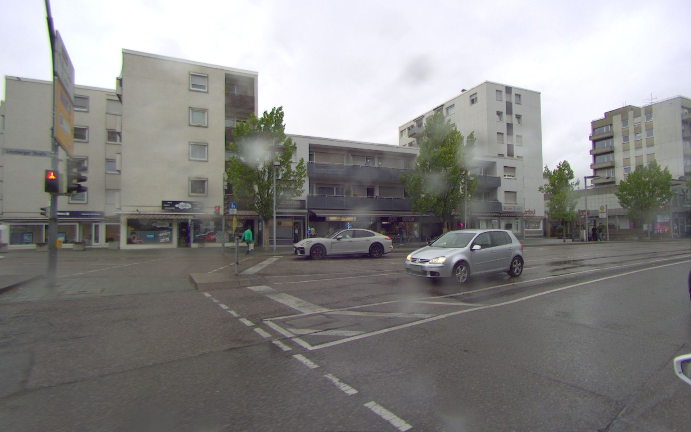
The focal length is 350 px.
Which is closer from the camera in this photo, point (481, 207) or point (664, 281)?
point (664, 281)

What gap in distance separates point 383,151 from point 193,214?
59.9 ft

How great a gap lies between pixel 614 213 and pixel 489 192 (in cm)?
3295

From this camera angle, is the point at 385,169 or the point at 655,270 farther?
the point at 385,169

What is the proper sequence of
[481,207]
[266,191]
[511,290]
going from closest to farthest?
1. [511,290]
2. [266,191]
3. [481,207]

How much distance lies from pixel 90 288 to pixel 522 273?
38.6 feet

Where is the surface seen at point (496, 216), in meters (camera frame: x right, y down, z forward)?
(16.59, -0.27, 39.54)

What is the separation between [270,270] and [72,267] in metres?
7.09

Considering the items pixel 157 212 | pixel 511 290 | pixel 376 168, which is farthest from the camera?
pixel 376 168

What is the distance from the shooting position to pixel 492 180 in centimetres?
3919

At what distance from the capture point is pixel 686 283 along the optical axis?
18.9 feet

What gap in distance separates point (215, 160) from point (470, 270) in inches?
971

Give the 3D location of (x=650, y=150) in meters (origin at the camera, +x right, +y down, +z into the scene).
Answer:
(56.72, -12.26, 66.42)

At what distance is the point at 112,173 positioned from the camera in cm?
3374

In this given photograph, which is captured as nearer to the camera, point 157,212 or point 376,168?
point 157,212

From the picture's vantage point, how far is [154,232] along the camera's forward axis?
89.2ft

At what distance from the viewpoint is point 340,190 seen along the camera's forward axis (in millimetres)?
33783

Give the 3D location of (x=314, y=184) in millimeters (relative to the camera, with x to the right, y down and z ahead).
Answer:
(-3061, -2964, 32096)

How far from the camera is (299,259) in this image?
15.8 m

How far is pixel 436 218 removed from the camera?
37.5 metres

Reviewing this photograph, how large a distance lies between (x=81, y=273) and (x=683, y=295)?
48.9 feet

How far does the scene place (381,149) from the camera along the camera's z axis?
3448 centimetres

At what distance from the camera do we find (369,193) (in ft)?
113
